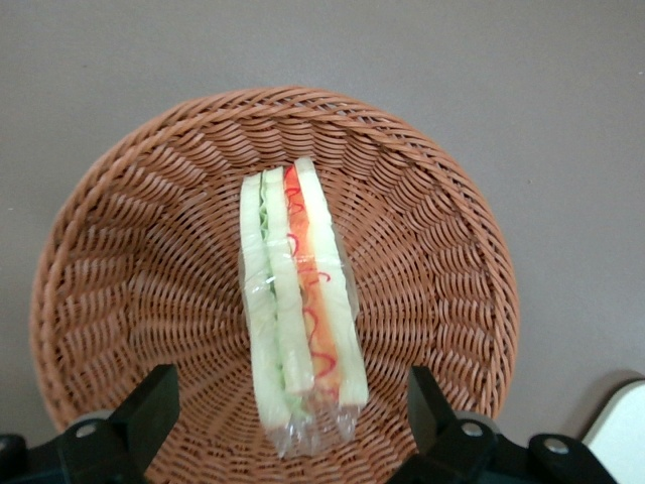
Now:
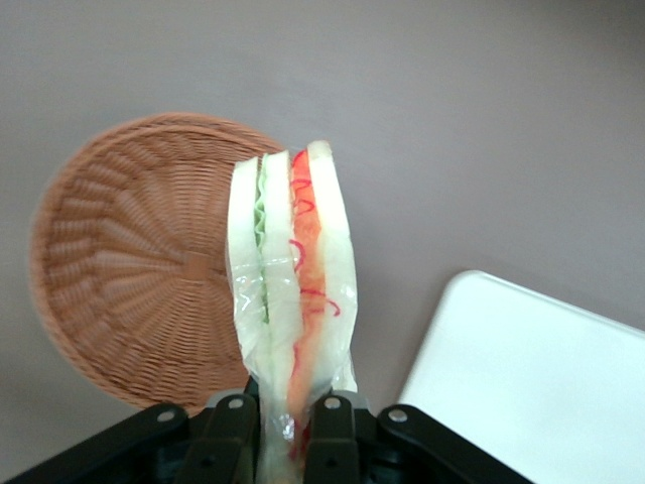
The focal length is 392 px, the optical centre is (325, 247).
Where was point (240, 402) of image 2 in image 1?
on the gripper
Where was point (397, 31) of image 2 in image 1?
[623, 34]
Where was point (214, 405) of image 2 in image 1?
on the gripper
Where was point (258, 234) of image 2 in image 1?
moved
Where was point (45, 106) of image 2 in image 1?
[103, 49]
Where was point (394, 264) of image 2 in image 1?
[546, 355]
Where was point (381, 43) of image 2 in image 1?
[596, 48]
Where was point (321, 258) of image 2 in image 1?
moved
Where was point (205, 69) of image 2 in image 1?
[346, 38]
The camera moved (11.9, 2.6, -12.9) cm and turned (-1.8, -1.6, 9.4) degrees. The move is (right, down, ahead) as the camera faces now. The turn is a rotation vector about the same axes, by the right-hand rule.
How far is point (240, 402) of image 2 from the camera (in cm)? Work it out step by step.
Same point in image 1: it moves with the camera, so can't triangulate
Estimated depth: about 11.7 cm
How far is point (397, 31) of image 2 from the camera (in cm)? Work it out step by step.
Same point in image 1: (623, 34)
Lens distortion: small
Without the rotation = (623, 34) rotated by (1.8, 1.6, -9.4) degrees = (605, -36)
Parallax in x = 605 - 397 = 208 px
Pixels from centre = 605 - 325 = 280 px
Depth = (focal length * move right - pixels from centre * move ahead) / parallax = (392 * 11.9 - 280 * (-12.9)) / 208 = (4664.8 - (-3612)) / 208 = 8276.8 / 208 = 39.8 cm
